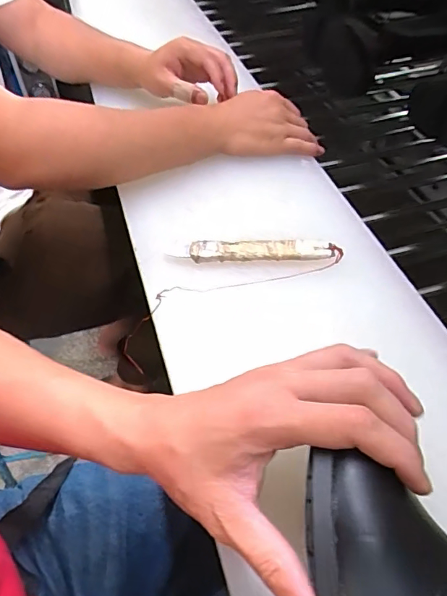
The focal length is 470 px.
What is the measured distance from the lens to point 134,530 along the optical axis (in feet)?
1.428

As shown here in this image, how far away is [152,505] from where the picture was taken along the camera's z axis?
447 mm

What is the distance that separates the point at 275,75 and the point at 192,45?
0.272 meters

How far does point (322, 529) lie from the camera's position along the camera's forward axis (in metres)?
0.227

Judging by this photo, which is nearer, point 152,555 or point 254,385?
point 254,385

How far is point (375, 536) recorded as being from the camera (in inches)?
8.66

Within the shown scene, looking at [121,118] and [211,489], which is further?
[121,118]

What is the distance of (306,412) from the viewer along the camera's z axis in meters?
0.246

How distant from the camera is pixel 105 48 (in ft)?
2.221

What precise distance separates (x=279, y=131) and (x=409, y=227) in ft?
1.219

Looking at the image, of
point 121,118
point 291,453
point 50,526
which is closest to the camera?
point 291,453

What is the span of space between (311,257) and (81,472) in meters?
0.316

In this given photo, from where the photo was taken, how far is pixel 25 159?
0.441 m

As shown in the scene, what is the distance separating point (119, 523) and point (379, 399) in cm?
30.2

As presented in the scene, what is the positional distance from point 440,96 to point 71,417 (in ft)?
2.332

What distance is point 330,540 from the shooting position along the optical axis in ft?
0.734

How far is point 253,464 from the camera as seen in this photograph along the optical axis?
25.4cm

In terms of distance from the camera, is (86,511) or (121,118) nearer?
(86,511)

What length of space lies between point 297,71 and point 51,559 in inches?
30.87

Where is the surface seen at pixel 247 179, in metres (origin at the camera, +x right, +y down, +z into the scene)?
(0.028, -0.139, 0.555)

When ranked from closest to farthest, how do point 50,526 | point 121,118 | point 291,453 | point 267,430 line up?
1. point 267,430
2. point 291,453
3. point 50,526
4. point 121,118

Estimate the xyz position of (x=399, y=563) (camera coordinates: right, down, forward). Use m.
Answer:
(0.081, 0.122, 0.216)

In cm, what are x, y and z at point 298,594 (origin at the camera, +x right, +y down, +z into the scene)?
(3.5, 13.9, 22.0)
